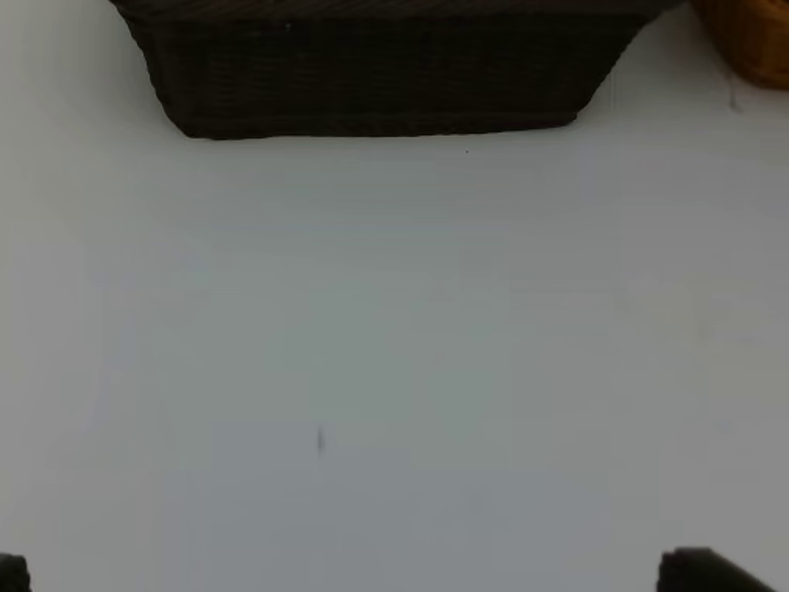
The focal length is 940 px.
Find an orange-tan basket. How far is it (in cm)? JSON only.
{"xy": [764, 35], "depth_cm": 54.7}
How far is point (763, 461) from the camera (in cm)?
43.5
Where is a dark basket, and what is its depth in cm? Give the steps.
Location: (389, 75)
Edges: (144, 56), (619, 56)
Size in the image = 619 − 144 = 475 px
Real size ≈ 25.1 cm
Depth = focal length × real size ÷ size in the image = 940 × 25.1 ÷ 475 = 49.7 cm
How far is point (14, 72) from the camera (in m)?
0.56
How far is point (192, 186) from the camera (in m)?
0.52
